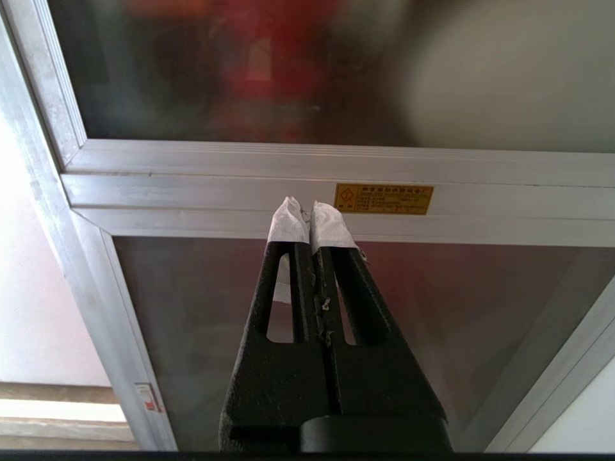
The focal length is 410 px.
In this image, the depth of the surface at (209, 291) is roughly forty-seven centimetres.
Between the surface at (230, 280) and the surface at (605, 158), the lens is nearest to the surface at (605, 158).
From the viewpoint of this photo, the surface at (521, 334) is fifty-four centimetres away.
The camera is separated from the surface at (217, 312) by forty-nine centimetres.
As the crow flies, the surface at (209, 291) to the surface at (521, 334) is thirty-nine centimetres.
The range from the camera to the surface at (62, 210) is thirty-nine centimetres.
